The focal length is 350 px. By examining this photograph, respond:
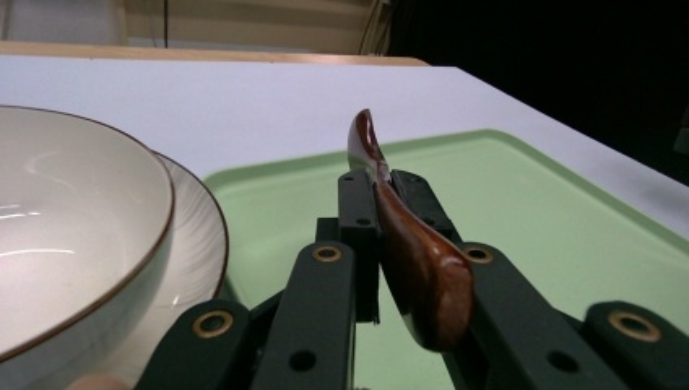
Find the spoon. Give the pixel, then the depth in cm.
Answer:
(407, 244), 7.5 cm

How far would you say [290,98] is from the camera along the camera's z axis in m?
0.386

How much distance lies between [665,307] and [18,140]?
1.271 feet

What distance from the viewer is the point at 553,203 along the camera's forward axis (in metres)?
0.333

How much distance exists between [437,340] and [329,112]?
13.20 inches

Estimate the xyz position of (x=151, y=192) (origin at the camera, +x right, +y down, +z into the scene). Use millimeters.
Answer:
(-71, -1, 131)

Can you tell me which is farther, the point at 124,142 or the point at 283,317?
the point at 124,142

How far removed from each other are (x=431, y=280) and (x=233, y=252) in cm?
15.5

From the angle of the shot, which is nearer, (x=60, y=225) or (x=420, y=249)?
(x=420, y=249)

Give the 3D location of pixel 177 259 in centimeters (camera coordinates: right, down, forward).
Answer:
(-8.2, 3.2, 17.5)

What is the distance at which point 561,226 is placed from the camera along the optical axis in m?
0.303

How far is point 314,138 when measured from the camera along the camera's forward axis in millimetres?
328

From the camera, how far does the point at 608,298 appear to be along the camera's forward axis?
244 mm

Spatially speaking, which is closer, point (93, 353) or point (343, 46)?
point (93, 353)

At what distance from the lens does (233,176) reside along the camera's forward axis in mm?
239

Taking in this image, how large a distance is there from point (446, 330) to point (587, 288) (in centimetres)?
24.2

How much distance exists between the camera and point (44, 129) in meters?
0.138

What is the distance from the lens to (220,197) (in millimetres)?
230
